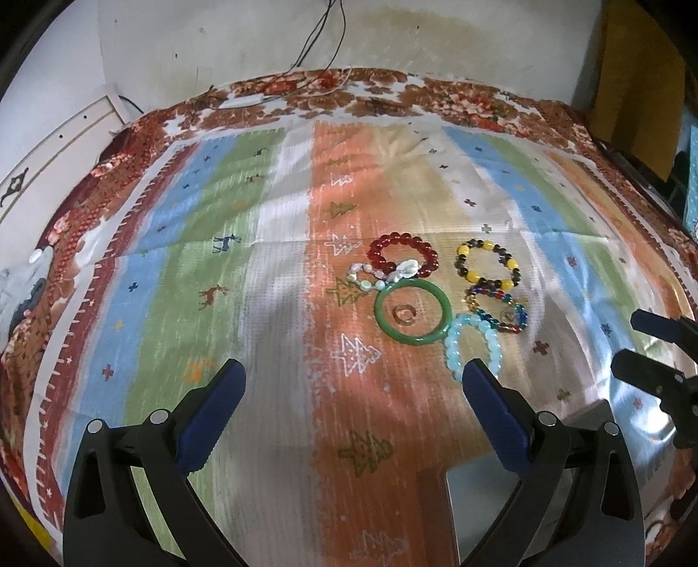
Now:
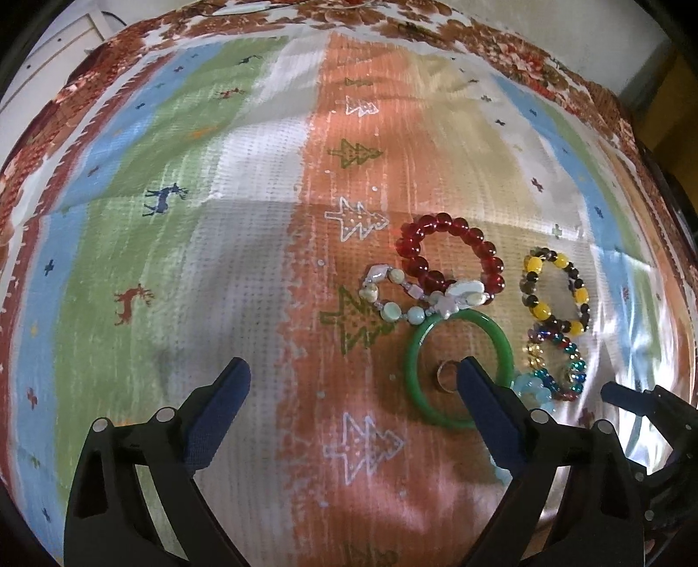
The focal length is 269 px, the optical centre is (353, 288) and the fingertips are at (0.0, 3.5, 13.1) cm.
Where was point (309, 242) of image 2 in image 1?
[316, 257]
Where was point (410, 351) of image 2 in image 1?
[378, 303]
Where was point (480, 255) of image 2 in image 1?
[421, 251]
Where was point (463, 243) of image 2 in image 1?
[410, 247]
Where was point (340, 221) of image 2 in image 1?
[333, 246]
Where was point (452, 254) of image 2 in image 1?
[403, 254]
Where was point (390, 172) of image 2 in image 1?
[361, 216]
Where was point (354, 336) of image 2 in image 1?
[345, 298]
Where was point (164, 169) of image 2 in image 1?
[224, 226]
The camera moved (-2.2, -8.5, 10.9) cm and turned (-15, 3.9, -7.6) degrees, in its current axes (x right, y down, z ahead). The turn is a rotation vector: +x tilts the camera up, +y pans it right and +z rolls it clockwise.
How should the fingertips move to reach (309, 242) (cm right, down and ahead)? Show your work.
Same point in image 1: (316, 257)
Lens distortion: small
With the camera's turn undone = (316, 257) rotated by (15, -3.9, 7.6) degrees = (304, 174)
Disparity in y = 174 - 242 = -68 px
Pixels from centre = 174 - 288 = -114 px
Depth = (focal length * move down - pixels from centre * move ahead) / disparity = (269 * (-8.5) - (-114) * 10.9) / (-68) = (-2286.5 - (-1242.6)) / (-68) = -1043.9 / (-68) = 15.4 cm
Right of the camera = (x - centre x) * depth / focal length = (309 - 353) * 15.4 / 269 = -2.5 cm
Down from the camera = (y - centre y) * depth / focal length = (242 - 288) * 15.4 / 269 = -2.6 cm
Offset = (right, down, depth) - fingertips = (-2.5, -2.6, 15.4) - (0.0, 3.5, 13.1) = (-2.5, -6.1, 2.3) cm
Between the fingers? no
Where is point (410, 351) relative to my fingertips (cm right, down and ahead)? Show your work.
Same point in image 1: (378, 303)
Lens distortion: small
With the camera's turn undone = (378, 303) rotated by (15, -3.9, 7.6) degrees = (362, 234)
Disparity in y = 234 - 351 = -117 px
Pixels from centre = 234 - 288 = -54 px
Depth = (focal length * move down - pixels from centre * move ahead) / disparity = (269 * (-8.5) - (-54) * 10.9) / (-117) = (-2286.5 - (-588.6)) / (-117) = -1697.9 / (-117) = 14.5 cm
Right of the camera ~ 3.2 cm
Down from the camera ~ 3.6 cm
Offset = (right, down, depth) - fingertips = (3.2, 3.6, 14.5) - (0.0, 3.5, 13.1) = (3.2, 0.1, 1.4) cm
Between the fingers? maybe
